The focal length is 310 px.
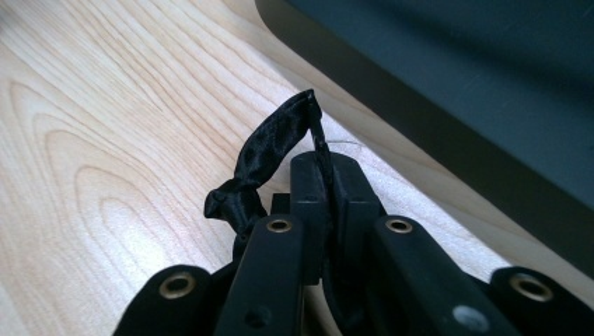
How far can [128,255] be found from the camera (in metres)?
0.117

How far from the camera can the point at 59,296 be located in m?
0.113

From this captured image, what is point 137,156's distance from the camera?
5.31 inches

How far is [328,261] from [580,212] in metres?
0.071

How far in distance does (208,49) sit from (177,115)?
41 mm

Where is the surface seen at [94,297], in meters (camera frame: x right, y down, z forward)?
(-0.075, 0.048, 0.112)

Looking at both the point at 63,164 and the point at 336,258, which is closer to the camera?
the point at 336,258

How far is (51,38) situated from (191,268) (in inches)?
7.41

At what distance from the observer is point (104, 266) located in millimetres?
116

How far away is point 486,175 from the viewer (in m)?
0.103

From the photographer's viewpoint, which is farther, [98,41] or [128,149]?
[98,41]

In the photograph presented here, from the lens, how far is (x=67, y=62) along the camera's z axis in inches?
6.44

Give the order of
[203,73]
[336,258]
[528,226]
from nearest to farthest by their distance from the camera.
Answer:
[336,258] < [528,226] < [203,73]

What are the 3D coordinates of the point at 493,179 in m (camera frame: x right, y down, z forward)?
(0.066, 0.004, 0.102)

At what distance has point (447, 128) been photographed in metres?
0.102

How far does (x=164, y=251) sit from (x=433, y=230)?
101 mm

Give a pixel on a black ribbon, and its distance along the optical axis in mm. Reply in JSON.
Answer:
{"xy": [271, 150], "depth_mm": 96}

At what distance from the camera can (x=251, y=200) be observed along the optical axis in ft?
0.297
